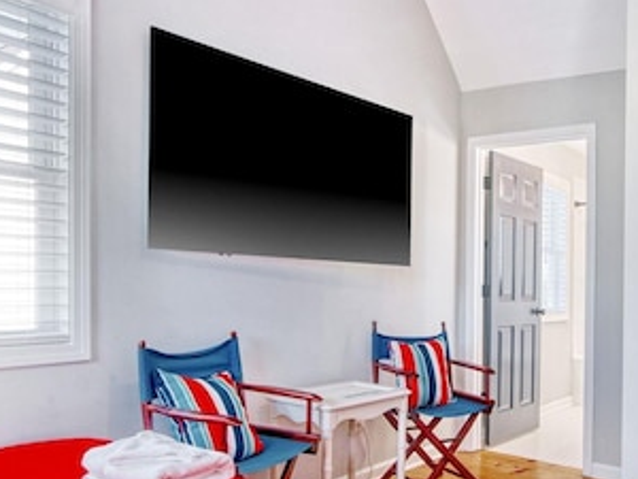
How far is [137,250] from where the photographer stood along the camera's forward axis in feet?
8.83

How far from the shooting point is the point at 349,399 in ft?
9.79

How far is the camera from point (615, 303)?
3651mm

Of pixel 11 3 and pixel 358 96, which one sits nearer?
pixel 11 3

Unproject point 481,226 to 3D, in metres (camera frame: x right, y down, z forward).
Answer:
(1.16, -0.09, 4.37)

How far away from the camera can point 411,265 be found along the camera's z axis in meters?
3.97

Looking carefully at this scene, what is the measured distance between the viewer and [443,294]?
4.23 meters

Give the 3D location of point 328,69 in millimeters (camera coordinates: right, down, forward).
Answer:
(78, -912, 3524)

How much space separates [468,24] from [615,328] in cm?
219

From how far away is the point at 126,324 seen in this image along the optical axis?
265 cm

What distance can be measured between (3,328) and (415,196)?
242cm

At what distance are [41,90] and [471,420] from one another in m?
2.59

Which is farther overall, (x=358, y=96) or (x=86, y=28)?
(x=358, y=96)

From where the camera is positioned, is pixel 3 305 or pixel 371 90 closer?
pixel 3 305

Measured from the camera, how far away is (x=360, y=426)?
11.6 feet

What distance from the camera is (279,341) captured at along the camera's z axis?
324cm

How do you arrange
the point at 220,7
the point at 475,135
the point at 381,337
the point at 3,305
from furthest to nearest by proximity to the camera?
the point at 475,135, the point at 381,337, the point at 220,7, the point at 3,305

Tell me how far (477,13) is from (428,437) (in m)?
2.65

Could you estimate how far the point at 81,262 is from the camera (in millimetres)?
2500

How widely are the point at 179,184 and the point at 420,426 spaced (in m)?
1.78

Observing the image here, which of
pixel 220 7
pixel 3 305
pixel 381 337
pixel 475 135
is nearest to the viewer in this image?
pixel 3 305

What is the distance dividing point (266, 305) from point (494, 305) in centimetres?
191

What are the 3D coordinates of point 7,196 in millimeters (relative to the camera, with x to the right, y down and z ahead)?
(-999, -135, 2376)
